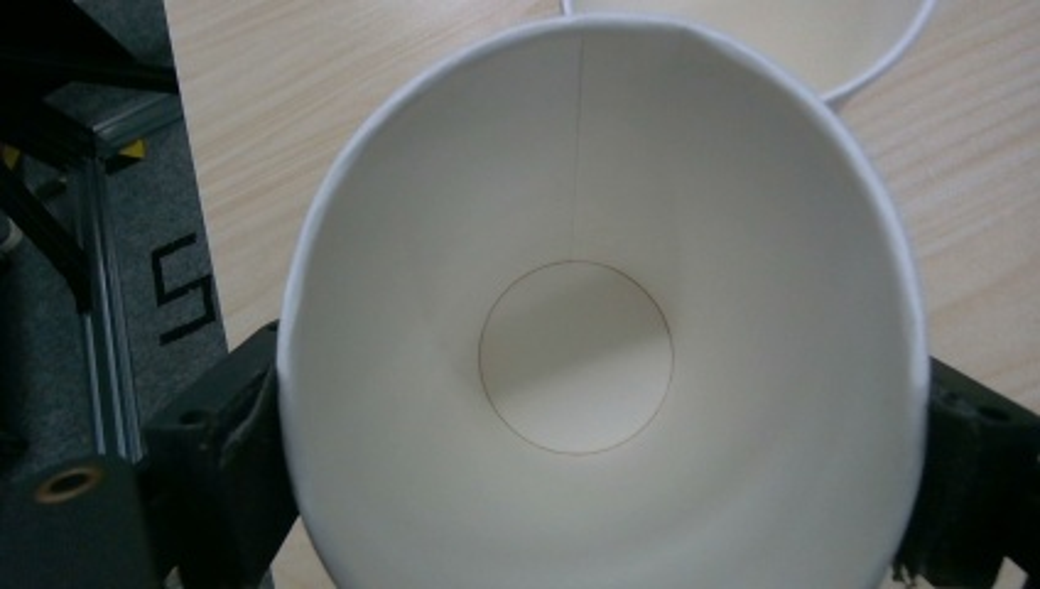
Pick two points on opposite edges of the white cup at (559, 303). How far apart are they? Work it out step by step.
True span ≈ 7.7 cm
Edges: (285, 303), (918, 303)
Span in the image = 918 − 285 = 633 px
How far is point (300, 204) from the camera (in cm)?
21.5
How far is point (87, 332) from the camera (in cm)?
95.2
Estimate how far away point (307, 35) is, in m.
0.237
